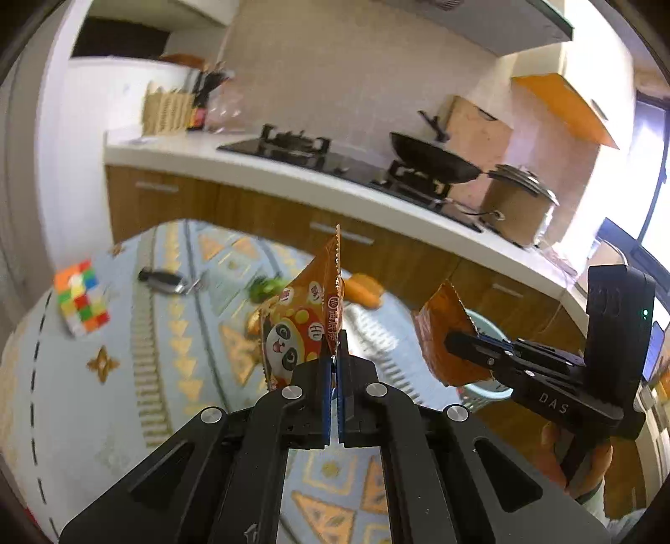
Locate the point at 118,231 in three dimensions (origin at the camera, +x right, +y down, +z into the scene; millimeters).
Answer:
(-658, -142, 568)

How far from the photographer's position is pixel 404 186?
0.71 metres

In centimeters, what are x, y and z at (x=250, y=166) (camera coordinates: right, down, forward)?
(-17.2, -22.6, 46.8)

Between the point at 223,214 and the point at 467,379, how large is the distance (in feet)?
1.85

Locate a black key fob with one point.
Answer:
(161, 280)

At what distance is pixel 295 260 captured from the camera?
0.43m

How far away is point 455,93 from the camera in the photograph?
30.47 inches

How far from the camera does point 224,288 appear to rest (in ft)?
1.07

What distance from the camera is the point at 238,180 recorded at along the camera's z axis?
0.49 metres

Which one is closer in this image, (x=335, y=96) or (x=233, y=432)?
(x=233, y=432)

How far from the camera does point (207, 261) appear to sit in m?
0.35

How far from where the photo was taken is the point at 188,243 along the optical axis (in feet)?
1.20

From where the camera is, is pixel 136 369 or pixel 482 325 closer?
pixel 136 369

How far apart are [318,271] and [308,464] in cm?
18.2

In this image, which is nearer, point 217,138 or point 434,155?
point 434,155

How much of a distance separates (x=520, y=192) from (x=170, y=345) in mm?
935

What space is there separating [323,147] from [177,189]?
17.59 inches

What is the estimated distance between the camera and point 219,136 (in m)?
0.68

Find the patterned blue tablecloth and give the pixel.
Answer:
(125, 377)
